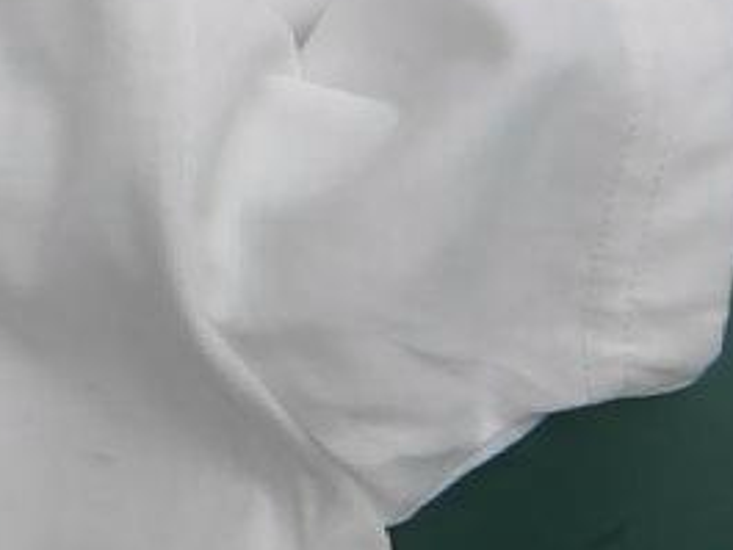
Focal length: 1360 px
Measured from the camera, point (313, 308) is 22.8 cm away.
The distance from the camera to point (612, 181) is 22.1 cm.
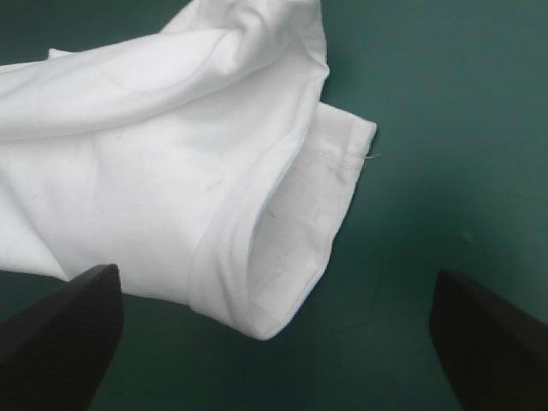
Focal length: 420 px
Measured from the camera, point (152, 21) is 24.0 cm away.
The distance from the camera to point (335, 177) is 19.6 cm.
